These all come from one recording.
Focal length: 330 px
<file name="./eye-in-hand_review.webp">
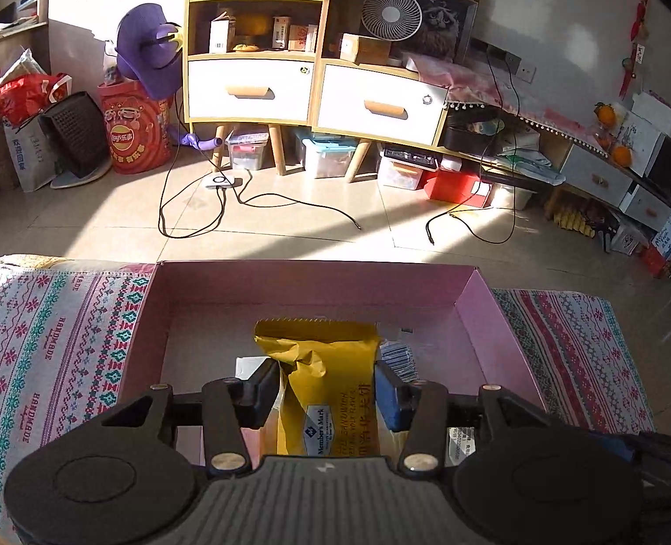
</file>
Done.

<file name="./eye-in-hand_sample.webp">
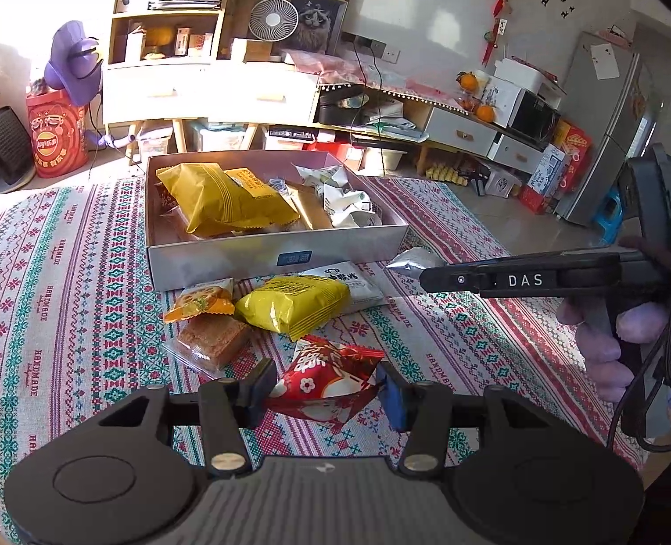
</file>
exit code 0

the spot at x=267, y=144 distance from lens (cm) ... 120
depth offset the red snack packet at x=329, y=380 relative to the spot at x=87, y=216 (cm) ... -16
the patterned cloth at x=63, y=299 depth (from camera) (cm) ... 20
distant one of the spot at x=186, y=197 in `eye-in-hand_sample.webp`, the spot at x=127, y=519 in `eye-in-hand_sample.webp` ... spot at x=186, y=197 in `eye-in-hand_sample.webp`
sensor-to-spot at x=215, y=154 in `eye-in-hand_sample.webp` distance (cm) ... 37
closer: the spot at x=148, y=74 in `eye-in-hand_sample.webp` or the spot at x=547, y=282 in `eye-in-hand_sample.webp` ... spot at x=547, y=282 in `eye-in-hand_sample.webp`
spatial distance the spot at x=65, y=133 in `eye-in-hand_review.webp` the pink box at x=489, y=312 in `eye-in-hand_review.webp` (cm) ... 129
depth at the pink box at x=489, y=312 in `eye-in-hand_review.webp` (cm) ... 23
